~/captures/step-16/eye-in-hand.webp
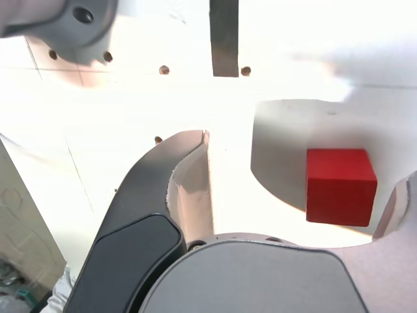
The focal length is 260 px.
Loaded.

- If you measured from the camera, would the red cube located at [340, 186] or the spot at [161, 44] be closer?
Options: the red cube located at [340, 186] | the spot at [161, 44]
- the red cube located at [340, 186]
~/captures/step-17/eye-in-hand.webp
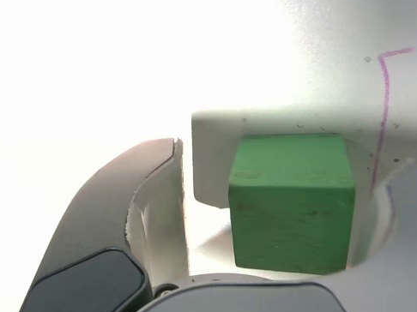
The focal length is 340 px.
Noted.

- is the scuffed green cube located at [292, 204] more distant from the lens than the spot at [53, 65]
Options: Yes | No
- No
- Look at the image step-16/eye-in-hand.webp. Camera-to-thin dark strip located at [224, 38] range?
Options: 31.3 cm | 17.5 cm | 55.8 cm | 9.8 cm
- 17.5 cm
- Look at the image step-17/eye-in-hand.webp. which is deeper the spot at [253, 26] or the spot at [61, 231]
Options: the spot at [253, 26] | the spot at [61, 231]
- the spot at [253, 26]
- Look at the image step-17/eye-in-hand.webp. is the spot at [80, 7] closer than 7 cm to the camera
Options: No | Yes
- No
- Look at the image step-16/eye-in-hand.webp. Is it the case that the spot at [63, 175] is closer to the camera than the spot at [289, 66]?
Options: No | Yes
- No
